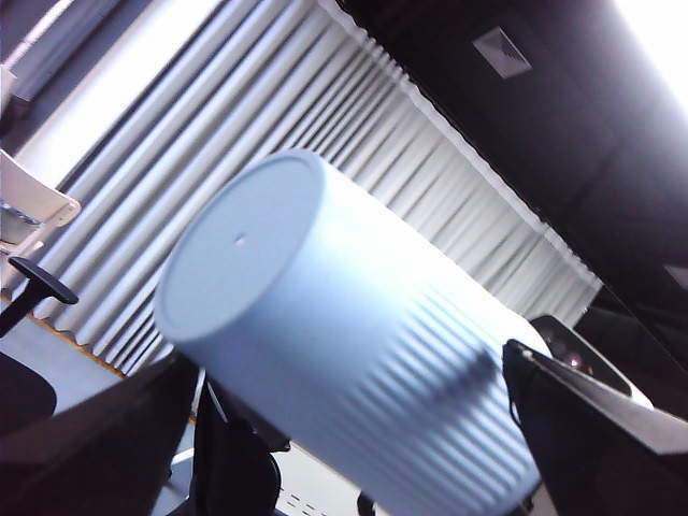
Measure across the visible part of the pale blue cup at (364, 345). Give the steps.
Real span ~ 12.6 cm
Edges: (198, 214), (537, 482)
Span in pixels = sqrt((537 - 198)**2 + (482 - 214)**2) = 432 px
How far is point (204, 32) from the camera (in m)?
2.959
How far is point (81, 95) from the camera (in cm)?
282.8
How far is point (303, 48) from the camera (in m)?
3.170
